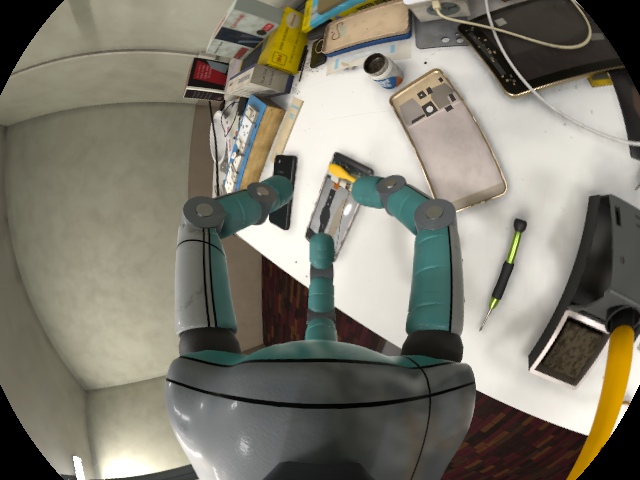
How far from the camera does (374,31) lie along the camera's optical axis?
18.2 centimetres

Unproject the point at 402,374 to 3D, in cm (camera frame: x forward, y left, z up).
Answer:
(3.0, -1.5, -2.4)

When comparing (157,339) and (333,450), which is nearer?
(333,450)

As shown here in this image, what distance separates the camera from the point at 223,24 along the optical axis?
20.8 centimetres

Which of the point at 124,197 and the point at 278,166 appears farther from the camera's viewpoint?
the point at 124,197

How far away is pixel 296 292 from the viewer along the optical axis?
1760mm

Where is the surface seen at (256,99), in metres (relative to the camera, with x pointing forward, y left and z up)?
(0.352, 0.130, 0.287)

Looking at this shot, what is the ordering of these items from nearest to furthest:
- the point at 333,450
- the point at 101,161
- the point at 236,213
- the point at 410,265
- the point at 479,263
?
the point at 333,450, the point at 236,213, the point at 479,263, the point at 410,265, the point at 101,161

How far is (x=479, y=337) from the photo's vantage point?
6.44 inches

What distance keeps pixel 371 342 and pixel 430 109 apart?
1.324 meters

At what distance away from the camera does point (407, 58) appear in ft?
0.572

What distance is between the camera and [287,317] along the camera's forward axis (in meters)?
1.941

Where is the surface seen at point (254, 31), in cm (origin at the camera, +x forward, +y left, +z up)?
(24.7, 12.4, 39.5)

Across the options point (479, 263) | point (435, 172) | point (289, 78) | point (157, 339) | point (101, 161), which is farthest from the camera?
point (157, 339)

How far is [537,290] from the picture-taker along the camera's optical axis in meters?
0.118

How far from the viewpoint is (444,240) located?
0.063 metres

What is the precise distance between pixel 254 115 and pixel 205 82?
453 mm

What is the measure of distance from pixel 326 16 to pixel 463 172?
0.331m

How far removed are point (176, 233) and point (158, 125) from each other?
2.963 feet

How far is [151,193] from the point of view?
1255mm

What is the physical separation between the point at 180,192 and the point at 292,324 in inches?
60.73

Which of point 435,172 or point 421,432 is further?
point 435,172

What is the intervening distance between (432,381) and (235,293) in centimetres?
229.1
